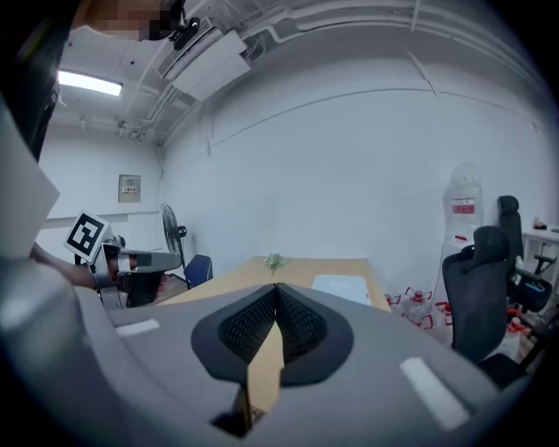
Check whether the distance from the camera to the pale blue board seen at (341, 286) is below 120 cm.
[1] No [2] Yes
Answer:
[2]
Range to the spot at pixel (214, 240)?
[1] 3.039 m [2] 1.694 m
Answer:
[2]
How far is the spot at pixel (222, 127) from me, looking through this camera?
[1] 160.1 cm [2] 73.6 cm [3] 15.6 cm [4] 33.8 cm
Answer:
[1]
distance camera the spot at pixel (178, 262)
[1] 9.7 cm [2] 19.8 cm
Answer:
[2]
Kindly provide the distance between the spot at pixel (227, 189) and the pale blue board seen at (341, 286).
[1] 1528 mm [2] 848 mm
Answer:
[1]
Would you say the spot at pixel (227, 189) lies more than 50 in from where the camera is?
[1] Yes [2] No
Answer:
[1]
